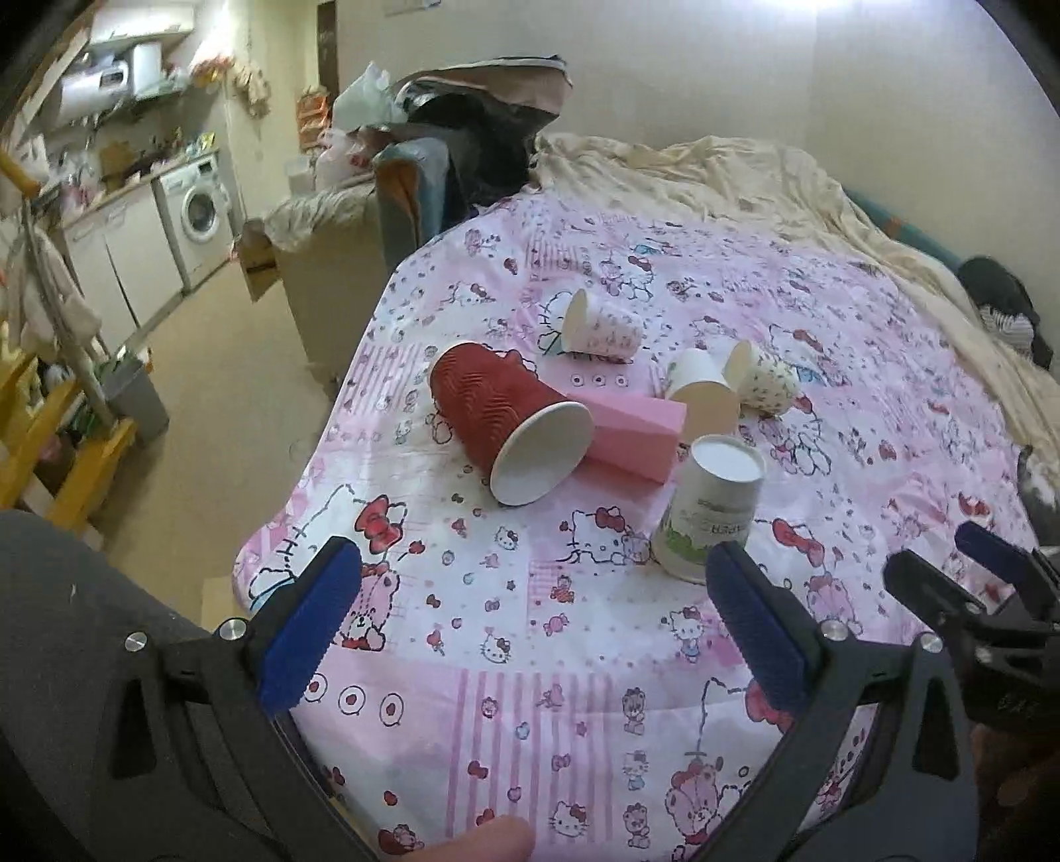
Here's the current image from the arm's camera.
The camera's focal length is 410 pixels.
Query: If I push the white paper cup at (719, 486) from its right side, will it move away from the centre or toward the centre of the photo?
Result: Toward the centre.
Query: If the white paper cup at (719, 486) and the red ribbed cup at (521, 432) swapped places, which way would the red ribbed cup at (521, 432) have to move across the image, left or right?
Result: Right.
